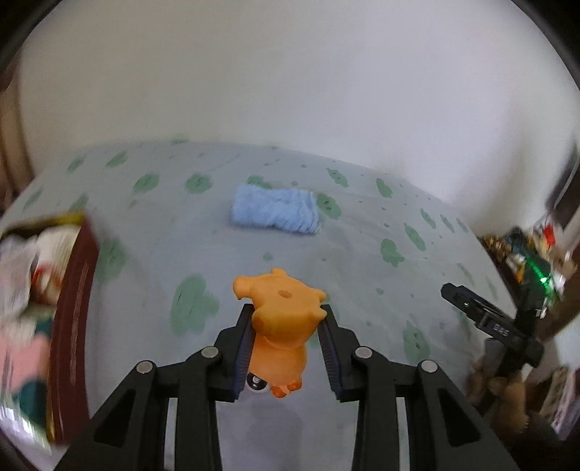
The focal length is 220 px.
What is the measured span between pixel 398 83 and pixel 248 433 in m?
0.59

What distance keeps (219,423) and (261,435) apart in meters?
0.03

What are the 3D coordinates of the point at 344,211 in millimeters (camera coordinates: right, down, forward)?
(95, -62, 348)

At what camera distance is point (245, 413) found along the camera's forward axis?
13.8 centimetres

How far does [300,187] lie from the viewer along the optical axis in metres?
0.36

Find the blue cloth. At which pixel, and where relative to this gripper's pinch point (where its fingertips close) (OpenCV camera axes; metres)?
[276,214], offset (-0.012, -0.078, 0.142)

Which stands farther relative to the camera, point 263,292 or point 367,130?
point 367,130

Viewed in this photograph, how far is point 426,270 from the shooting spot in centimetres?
29.7

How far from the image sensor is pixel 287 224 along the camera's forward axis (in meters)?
0.28

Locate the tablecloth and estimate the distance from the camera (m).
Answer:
(363, 254), 0.288 m

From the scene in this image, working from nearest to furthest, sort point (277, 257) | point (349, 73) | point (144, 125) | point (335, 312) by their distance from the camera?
point (335, 312) < point (277, 257) < point (349, 73) < point (144, 125)

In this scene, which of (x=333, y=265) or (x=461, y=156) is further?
(x=461, y=156)

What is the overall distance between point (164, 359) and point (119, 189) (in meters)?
0.28

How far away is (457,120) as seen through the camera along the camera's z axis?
0.36 metres

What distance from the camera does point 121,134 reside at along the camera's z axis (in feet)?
1.17

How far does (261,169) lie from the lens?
378 mm

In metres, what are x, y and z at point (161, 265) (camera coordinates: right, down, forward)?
(-0.132, 0.017, 0.211)

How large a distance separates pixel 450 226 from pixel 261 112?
498 millimetres

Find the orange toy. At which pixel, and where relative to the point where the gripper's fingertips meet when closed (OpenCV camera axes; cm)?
(281, 326), offset (-0.2, 0.0, -3.4)

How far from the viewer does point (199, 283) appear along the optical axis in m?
0.21
